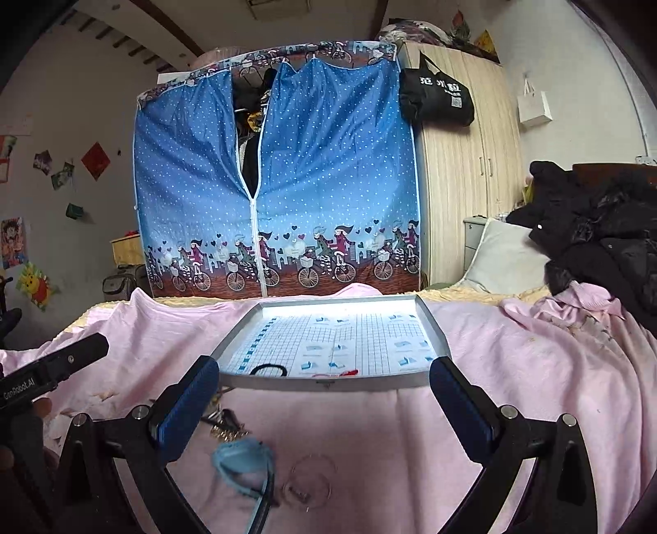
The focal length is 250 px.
**Question:** How much farther away does point (183, 294) sit than point (317, 358)? Tell me briefly.
**Answer:** 86.1 cm.

**Question:** How far away does point (441, 371) sit from the point where this was shot? Answer in a sentence.
**Answer:** Point (441, 371) sits about 9.4 cm away.

**Question:** Judging by depth only, is point (289, 349) nearer to the viewer than point (305, 182)? (Y/N)
**Answer:** Y.

**Question:** Pick the nearer of point (290, 317) and point (252, 186). Tell me briefly.
**Answer:** point (290, 317)

**Question:** How far is point (441, 371) away from point (317, 358)? Tell me briefly.
**Answer:** roughly 30.9 cm

**Question:** Work out how far point (305, 182) is from point (289, 349). Tell me briefly.
**Answer:** Best guess: 86.4 cm.

